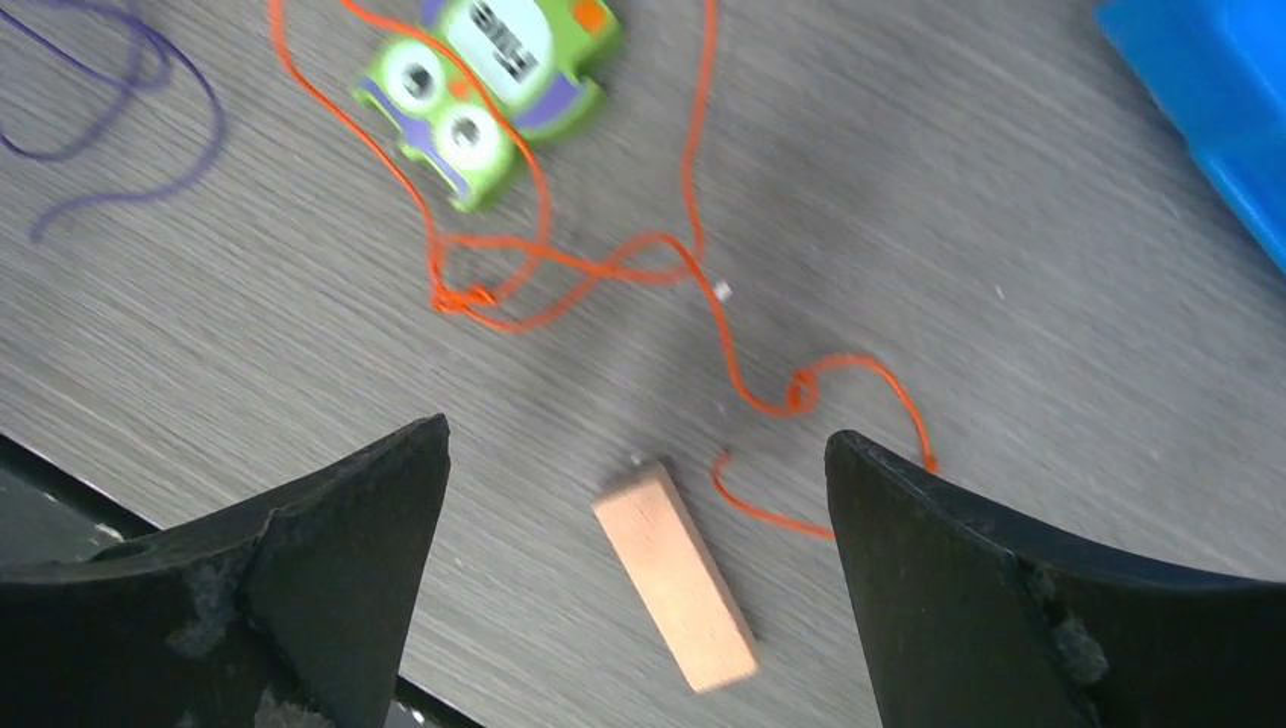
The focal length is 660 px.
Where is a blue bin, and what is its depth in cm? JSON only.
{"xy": [1203, 46], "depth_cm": 13.4}
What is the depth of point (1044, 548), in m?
0.08
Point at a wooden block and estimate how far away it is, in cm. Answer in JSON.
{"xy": [645, 519], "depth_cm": 20.8}
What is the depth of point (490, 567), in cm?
23.6
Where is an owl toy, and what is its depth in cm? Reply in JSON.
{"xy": [528, 44], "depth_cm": 17.7}
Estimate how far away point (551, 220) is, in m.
0.21
